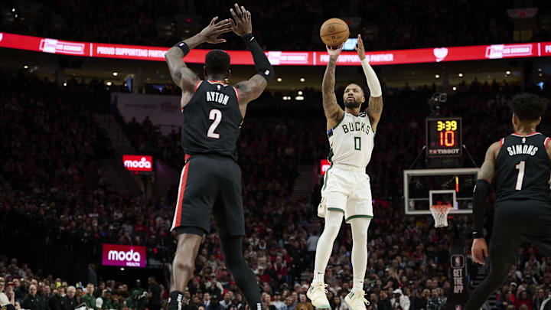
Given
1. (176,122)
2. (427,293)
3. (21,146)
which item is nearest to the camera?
(427,293)

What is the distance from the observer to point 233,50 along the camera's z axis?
4075 centimetres

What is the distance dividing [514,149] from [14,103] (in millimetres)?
32764

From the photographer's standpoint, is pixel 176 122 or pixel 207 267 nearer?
pixel 207 267

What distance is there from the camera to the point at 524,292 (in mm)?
20188

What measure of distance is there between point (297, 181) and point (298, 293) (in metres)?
18.4

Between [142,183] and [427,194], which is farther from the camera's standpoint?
[142,183]

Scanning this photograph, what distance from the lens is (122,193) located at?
3703 cm

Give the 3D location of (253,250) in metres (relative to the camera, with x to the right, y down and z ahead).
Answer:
(-0.81, 3.54, 26.22)

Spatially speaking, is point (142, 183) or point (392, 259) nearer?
point (392, 259)

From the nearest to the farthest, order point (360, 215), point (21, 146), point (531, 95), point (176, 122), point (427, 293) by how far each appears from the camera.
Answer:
point (531, 95) → point (360, 215) → point (427, 293) → point (21, 146) → point (176, 122)

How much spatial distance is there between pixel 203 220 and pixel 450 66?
39.6m

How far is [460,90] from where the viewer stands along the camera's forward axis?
39.8 m

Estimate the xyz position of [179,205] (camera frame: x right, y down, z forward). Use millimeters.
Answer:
(-892, 469, 6582)

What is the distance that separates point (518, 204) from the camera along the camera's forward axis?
22.0ft

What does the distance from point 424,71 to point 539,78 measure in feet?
22.8

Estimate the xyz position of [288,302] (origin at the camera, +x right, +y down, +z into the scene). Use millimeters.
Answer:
(376, 4150, 19922)

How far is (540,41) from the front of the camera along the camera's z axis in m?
37.8

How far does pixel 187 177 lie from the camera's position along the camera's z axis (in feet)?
21.9

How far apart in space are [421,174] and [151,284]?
9.02m

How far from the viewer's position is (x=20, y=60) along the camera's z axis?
43.0m

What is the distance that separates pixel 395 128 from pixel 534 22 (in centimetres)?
1184

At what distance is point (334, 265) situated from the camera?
80.8ft
